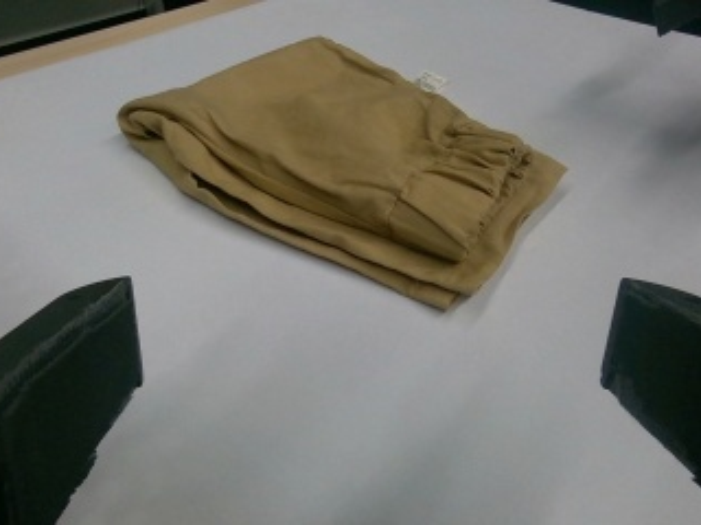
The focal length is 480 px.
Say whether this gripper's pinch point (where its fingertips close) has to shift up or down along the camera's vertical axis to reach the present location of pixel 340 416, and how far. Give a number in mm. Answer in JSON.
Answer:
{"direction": "down", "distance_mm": 50}

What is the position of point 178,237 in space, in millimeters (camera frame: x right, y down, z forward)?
(-88, -13, 238)

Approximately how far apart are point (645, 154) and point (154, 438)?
332 millimetres

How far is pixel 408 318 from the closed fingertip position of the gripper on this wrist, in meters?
0.101

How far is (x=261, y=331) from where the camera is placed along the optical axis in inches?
7.92

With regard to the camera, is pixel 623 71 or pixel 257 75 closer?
pixel 257 75

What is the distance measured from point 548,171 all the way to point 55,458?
0.905 ft

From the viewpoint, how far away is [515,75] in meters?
0.390

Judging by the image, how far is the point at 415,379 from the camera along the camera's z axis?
19.0cm

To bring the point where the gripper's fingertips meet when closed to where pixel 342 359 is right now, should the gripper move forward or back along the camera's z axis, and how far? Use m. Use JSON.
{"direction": "forward", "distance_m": 0.080}

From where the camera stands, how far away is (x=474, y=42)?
0.432 m

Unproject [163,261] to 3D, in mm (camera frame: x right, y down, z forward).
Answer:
(-91, -1, 226)

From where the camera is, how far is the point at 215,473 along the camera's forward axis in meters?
0.159

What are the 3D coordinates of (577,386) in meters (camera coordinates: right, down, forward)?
(0.090, 0.050, 0.194)

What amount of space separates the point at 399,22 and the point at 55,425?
475mm

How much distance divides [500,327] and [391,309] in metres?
0.048

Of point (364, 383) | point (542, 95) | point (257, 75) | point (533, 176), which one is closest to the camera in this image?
point (364, 383)

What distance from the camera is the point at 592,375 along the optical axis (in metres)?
0.198

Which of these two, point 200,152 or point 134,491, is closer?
point 134,491

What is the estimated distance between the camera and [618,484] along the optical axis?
0.167m

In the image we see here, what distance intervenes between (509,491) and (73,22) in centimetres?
188.4

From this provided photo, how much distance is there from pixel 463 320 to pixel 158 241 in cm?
15.2

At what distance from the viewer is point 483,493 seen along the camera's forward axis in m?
0.161

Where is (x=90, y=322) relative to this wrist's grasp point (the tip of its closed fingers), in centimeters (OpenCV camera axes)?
(-4.4, 0.2, -4.4)

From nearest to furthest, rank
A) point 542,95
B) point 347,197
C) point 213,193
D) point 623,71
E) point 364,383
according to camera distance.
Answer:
point 364,383
point 347,197
point 213,193
point 542,95
point 623,71

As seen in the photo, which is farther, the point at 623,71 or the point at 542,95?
the point at 623,71

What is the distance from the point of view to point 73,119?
30.8 cm
